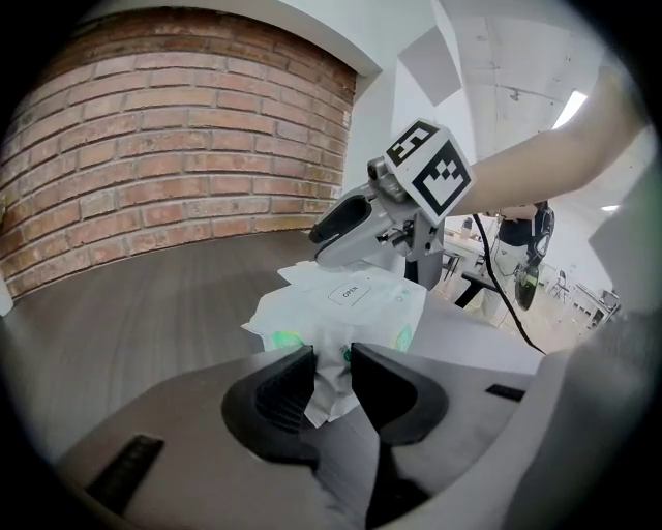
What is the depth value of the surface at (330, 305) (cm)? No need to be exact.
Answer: 13 cm
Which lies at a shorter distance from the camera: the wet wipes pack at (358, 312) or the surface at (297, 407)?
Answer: the surface at (297, 407)
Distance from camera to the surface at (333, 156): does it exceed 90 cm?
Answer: no
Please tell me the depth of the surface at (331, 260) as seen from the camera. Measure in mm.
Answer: 176 mm
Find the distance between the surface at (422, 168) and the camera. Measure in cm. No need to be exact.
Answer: 11 cm
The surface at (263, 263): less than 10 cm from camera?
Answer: no
